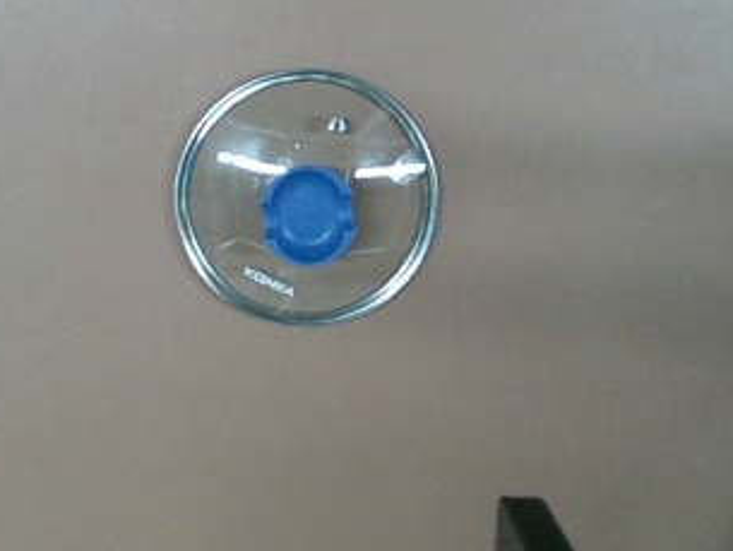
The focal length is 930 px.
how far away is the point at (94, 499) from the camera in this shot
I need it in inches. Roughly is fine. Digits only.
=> 26
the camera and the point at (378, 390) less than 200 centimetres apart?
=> Yes.
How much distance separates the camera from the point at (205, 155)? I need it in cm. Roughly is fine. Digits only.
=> 60
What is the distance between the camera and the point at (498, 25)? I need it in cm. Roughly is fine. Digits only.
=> 60
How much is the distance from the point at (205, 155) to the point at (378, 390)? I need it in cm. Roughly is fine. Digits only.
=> 20
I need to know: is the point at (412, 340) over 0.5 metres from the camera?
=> Yes.
